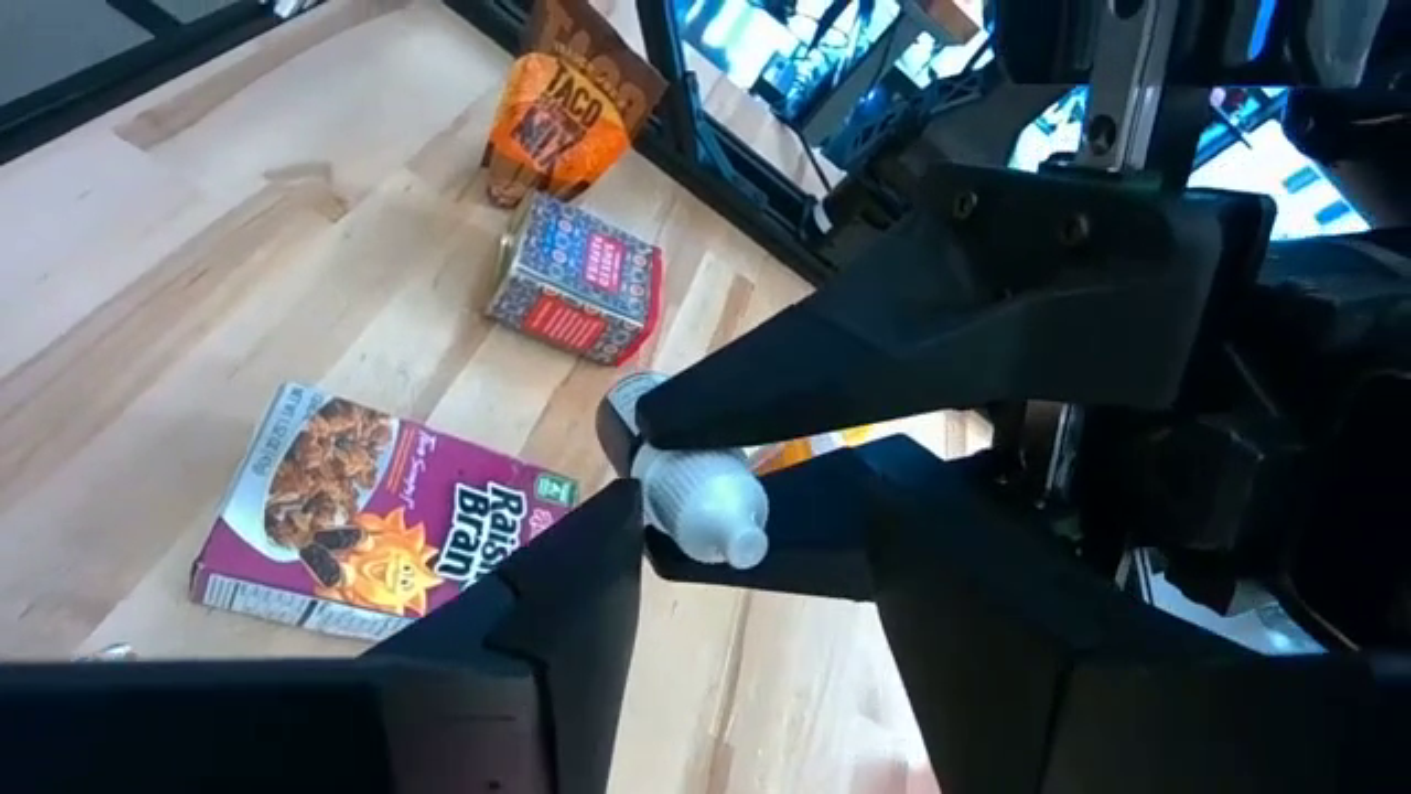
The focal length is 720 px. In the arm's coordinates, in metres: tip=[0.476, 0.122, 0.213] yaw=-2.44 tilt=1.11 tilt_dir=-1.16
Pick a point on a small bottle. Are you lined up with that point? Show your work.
Small bottle: at (702, 492)
Spot straight below the gripper: (772, 515)
Offset right in the picture: about -0.013 m
Offset up in the picture: about 0.000 m
Picture right, in the arm's axes = (cos(yaw), sin(yaw)) = (cos(-2.44), sin(-2.44)) = (-0.764, -0.645)
Picture up, in the arm's axes = (-sin(yaw), cos(yaw)) = (0.645, -0.764)
Move = offset right * picture right + offset up * picture up = -0.013 * (-0.764, -0.645) + 0.000 * (0.645, -0.764) = (0.010, 0.008) m
New position = tip + move = (0.476, 0.122) + (0.010, 0.008) = (0.486, 0.130) m
Length of the move = sqrt(0.010^2 + 0.008^2) = 0.013 m
Lined up (within 0.02 m)? 0.013 < 0.02, so yes
